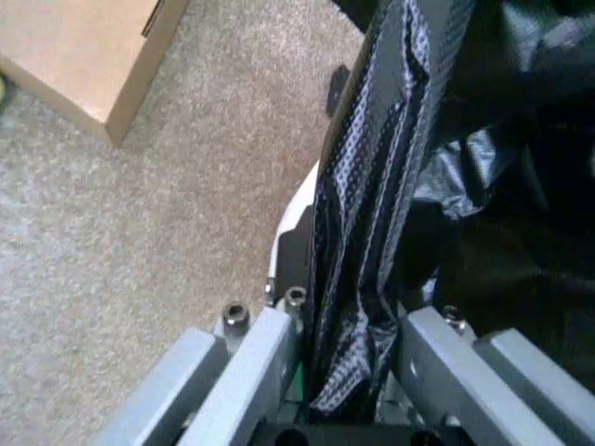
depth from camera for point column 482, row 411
61 millimetres.
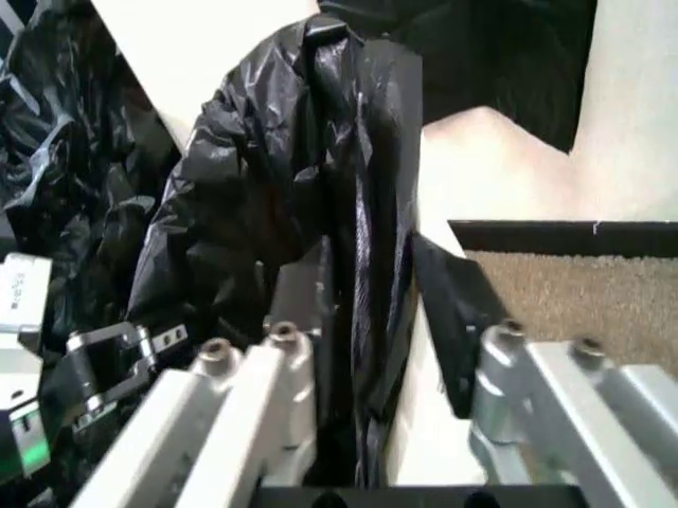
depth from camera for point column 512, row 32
366 millimetres.
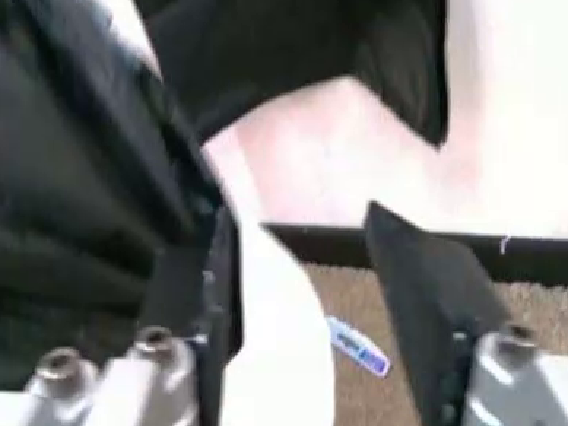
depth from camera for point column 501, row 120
454 millimetres.
